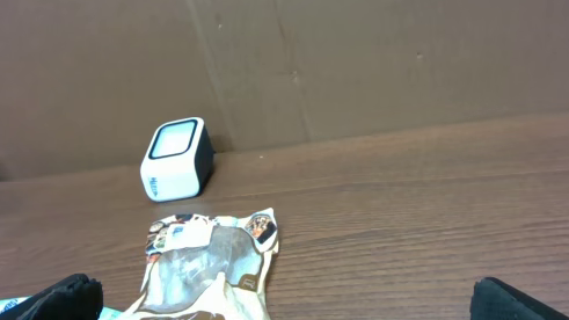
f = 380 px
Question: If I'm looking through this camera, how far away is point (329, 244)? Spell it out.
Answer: forty centimetres

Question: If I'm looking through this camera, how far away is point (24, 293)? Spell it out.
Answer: forty-six centimetres

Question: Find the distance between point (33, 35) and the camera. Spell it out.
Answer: seventy-one centimetres

